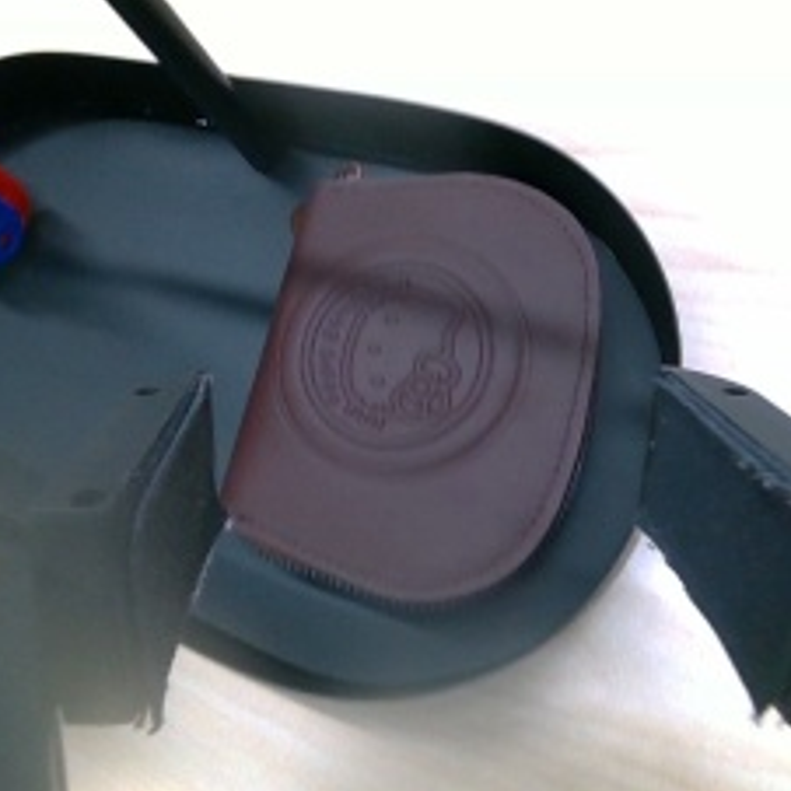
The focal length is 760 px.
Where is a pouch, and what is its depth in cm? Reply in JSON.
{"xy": [418, 407], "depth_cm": 18.4}
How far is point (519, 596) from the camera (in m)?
0.187
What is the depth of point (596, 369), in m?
0.180
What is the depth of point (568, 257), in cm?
18.4
